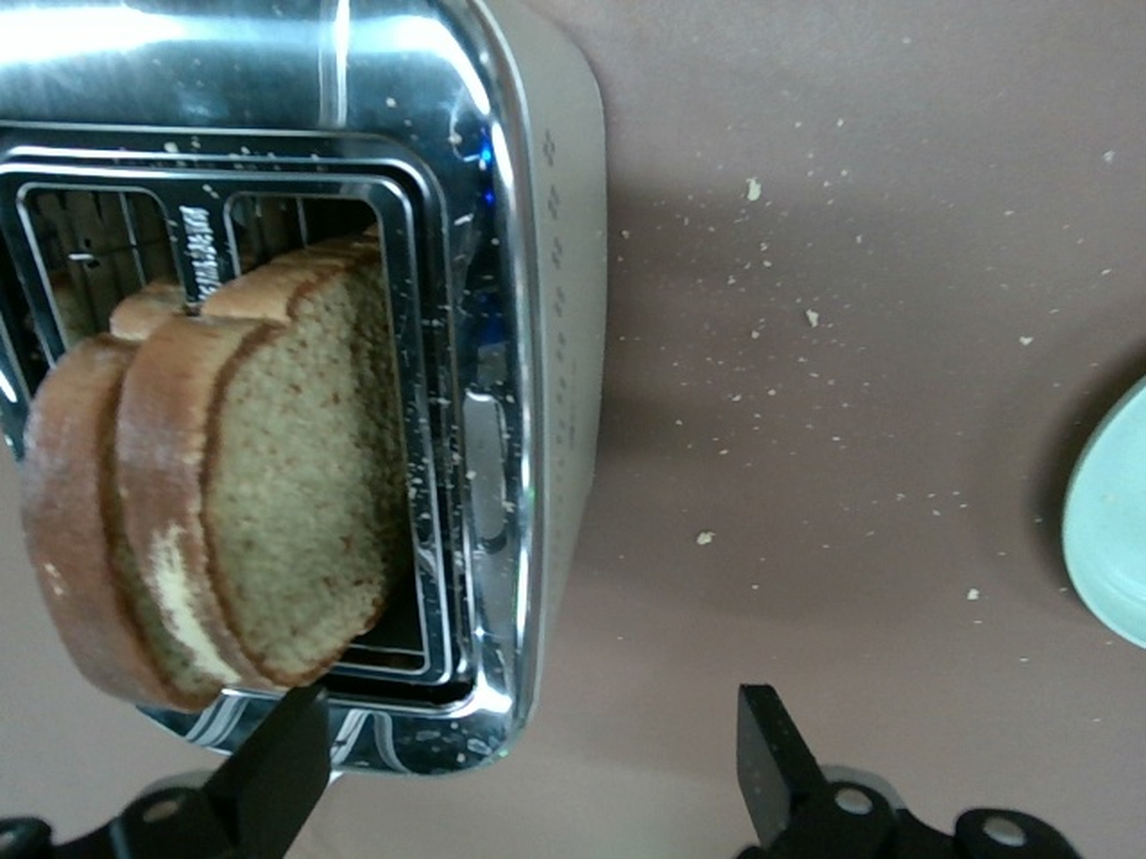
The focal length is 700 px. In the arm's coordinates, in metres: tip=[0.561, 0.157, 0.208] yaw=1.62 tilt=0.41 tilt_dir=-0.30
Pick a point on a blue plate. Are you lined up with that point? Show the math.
Blue plate: at (1103, 519)
Going straight down, the gripper lands at: (617, 370)
Error right in the picture ≈ 0.244 m
Error up in the picture ≈ -0.067 m
Picture right, in the arm's axes = (cos(yaw), sin(yaw)) = (cos(1.62), sin(1.62)) = (-0.049, 0.999)
Picture up, in the arm's axes = (-sin(yaw), cos(yaw)) = (-0.999, -0.049)
Move = error right × picture right + error up × picture up = 0.244 × (-0.049, 0.999) + (-0.067) × (-0.999, -0.049) = (0.055, 0.247) m
Target = tip + move = (0.561, 0.157) + (0.055, 0.247) = (0.616, 0.404) m
Distance to move = √(0.055² + 0.247²) = 0.253 m
Lined up (within 0.02 m)? 0.253 ≥ 0.02, so no
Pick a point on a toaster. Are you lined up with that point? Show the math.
Toaster: at (188, 142)
Going straight down, the gripper lands at: (617, 370)
Error right in the picture ≈ -0.075 m
Error up in the picture ≈ 0.122 m
Picture right, in the arm's axes = (cos(yaw), sin(yaw)) = (cos(1.62), sin(1.62)) = (-0.049, 0.999)
Picture up, in the arm's axes = (-sin(yaw), cos(yaw)) = (-0.999, -0.049)
Move = error right × picture right + error up × picture up = -0.075 × (-0.049, 0.999) + 0.122 × (-0.999, -0.049) = (-0.118, -0.081) m
Target = tip + move = (0.561, 0.157) + (-0.118, -0.081) = (0.443, 0.076) m
Distance to move = √((-0.118)² + (-0.081)²) = 0.143 m
Lined up (within 0.02 m)? 0.143 ≥ 0.02, so no
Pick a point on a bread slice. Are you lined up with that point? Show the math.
Bread slice: at (260, 448)
Going straight down, the gripper lands at: (617, 370)
Error right in the picture ≈ -0.058 m
Error up in the picture ≈ 0.062 m (as if seen from straight overhead; perspective puts the point's pixel below the landing spot)
Picture right, in the arm's axes = (cos(yaw), sin(yaw)) = (cos(1.62), sin(1.62)) = (-0.049, 0.999)
Picture up, in the arm's axes = (-sin(yaw), cos(yaw)) = (-0.999, -0.049)
Move = error right × picture right + error up × picture up = -0.058 × (-0.049, 0.999) + 0.062 × (-0.999, -0.049) = (-0.059, -0.061) m
Target = tip + move = (0.561, 0.157) + (-0.059, -0.061) = (0.502, 0.096) m
Distance to move = √((-0.059)² + (-0.061)²) = 0.085 m
Lined up (within 0.02 m)? 0.085 ≥ 0.02, so no
